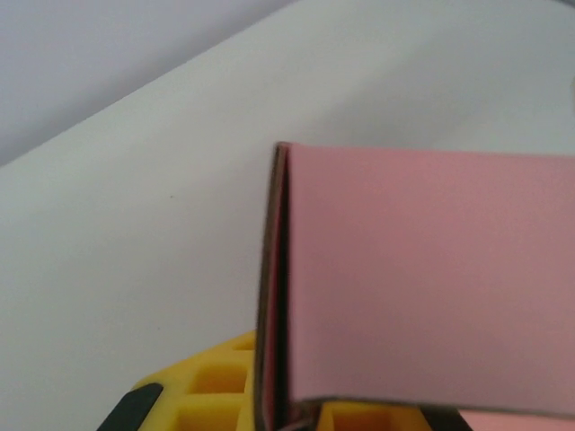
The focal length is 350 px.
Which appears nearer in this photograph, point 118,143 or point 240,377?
point 240,377

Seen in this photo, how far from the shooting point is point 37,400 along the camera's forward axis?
0.262 metres

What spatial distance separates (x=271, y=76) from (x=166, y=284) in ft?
0.882

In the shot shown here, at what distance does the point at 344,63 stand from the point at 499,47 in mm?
184

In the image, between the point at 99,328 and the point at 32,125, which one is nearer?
the point at 99,328

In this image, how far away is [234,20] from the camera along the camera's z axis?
1.567 feet

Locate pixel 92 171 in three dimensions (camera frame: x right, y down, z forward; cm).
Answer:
(-20.2, -4.6, 36.9)

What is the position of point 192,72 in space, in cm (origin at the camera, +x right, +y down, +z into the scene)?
(-11.4, -17.8, 43.6)

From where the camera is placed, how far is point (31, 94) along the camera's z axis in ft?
1.263

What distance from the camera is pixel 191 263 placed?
30.8 centimetres

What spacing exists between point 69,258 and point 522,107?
1.557 feet

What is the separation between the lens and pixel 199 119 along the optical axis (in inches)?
15.53

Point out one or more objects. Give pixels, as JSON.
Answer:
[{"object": "card", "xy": [431, 278]}]

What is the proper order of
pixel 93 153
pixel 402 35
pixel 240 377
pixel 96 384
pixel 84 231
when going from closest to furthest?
pixel 240 377
pixel 96 384
pixel 84 231
pixel 93 153
pixel 402 35

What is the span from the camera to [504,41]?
41.9cm

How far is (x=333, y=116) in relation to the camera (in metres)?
0.381

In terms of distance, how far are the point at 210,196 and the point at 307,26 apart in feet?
0.925

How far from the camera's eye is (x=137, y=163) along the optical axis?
370mm
